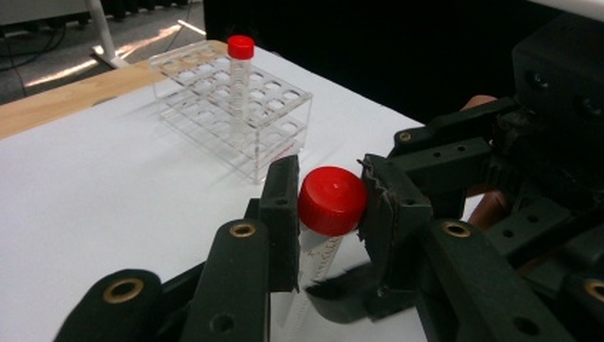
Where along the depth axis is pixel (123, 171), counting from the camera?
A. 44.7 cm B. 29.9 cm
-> B
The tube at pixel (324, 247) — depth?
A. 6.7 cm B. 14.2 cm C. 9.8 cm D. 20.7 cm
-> C
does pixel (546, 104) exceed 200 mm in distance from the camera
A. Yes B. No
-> B
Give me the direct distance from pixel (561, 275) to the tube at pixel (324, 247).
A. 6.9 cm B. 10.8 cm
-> A
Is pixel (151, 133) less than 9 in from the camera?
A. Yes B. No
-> B
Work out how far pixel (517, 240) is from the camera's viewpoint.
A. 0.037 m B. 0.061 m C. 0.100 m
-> C
